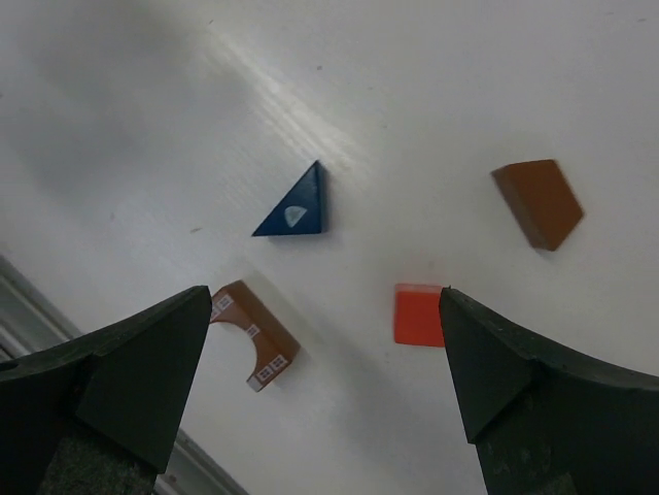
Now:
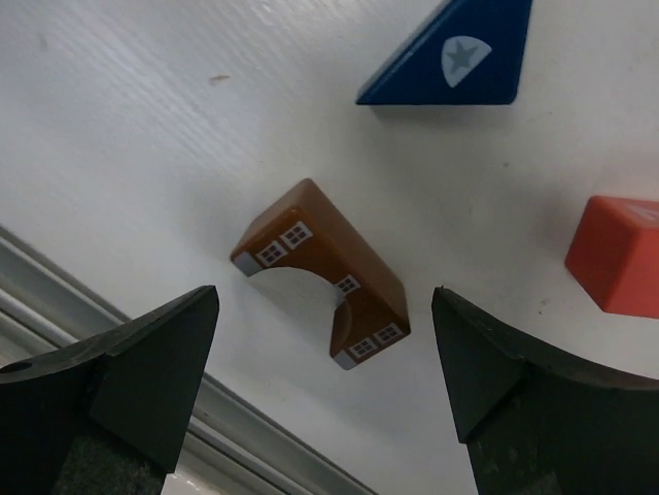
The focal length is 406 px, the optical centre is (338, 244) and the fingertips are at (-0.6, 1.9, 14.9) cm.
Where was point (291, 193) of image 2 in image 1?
[228, 284]
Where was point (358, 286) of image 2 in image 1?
[258, 331]
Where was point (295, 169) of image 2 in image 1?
[232, 274]
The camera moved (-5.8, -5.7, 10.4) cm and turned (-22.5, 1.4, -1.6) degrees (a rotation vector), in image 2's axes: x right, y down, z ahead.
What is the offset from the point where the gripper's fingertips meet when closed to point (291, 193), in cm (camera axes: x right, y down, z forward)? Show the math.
Same point in image 1: (228, 284)
Lens distortion: small
Corrected for the turn = (228, 284) rotated by (22.5, -1.4, 1.6) degrees = (214, 117)
Disparity in x = 214 − 291 = -77 px
Pixels from centre = 214 − 338 = -124 px
Depth = (focal length × move right − pixels from centre × move ahead) / disparity = (406 × (-5.8) − (-124) × 10.4) / (-77) = (-2354.8 − (-1289.6)) / (-77) = -1065.2 / (-77) = 13.8 cm
Right of the camera = (x − centre x) × depth / focal length = (291 − 338) × 13.8 / 406 = -1.6 cm
Down from the camera = (y − centre y) × depth / focal length = (193 − 244) × 13.8 / 406 = -1.7 cm
Offset = (right, down, depth) − fingertips = (-1.6, -1.7, 13.8) − (-0.6, 1.9, 14.9) = (-1.0, -3.6, -1.1) cm
Between the fingers? no
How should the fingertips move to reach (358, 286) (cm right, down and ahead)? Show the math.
Same point in image 1: (258, 331)
Lens distortion: small
Corrected for the turn = (258, 331) rotated by (22.5, -1.4, 1.6) degrees = (248, 167)
Disparity in y = 167 − 286 = -119 px
Pixels from centre = 167 − 244 = -77 px
Depth = (focal length × move down − pixels from centre × move ahead) / disparity = (406 × (-5.7) − (-77) × 10.4) / (-119) = (-2314.2 − (-800.8)) / (-119) = -1513.4 / (-119) = 12.7 cm
Right of the camera = (x − centre x) × depth / focal length = (358 − 338) × 12.7 / 406 = 0.6 cm
Down from the camera = (y − centre y) × depth / focal length = (286 − 244) × 12.7 / 406 = 1.3 cm
Offset = (right, down, depth) − fingertips = (0.6, 1.3, 12.7) − (-0.6, 1.9, 14.9) = (1.2, -0.6, -2.2) cm
Between the fingers? no
